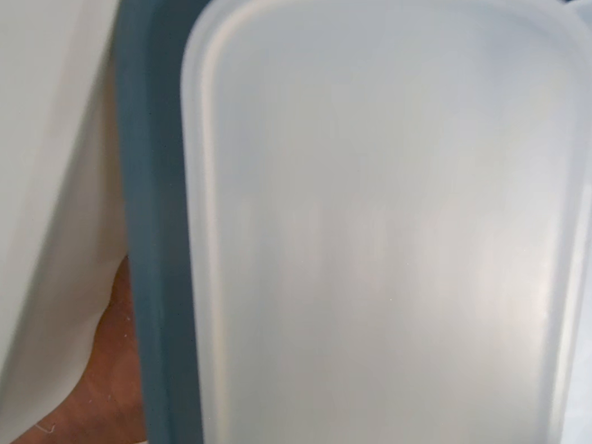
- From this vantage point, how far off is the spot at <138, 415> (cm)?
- 19.0 cm
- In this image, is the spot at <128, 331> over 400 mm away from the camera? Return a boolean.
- false
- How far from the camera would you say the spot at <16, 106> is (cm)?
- 18.7 cm
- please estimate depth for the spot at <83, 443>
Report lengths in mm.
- 196 mm
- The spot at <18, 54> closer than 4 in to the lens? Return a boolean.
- false
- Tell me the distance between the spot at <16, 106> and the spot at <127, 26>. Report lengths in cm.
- 11.9 cm
